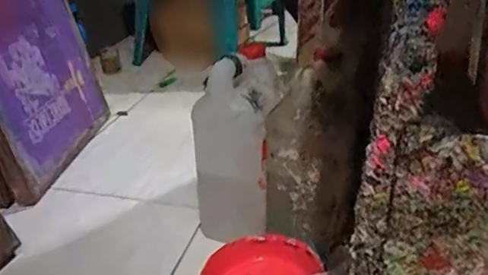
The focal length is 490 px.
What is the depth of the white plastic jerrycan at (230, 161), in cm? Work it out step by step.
Opposite edges: (242, 56), (221, 241)
Actual size ≈ 31.1 cm
Size in pixels = sqrt((242 - 221)^2 + (241 - 56)^2) = 186 px
Depth = focal length * actual size / size in pixels = 490 * 31.1 / 186 = 81.9 cm
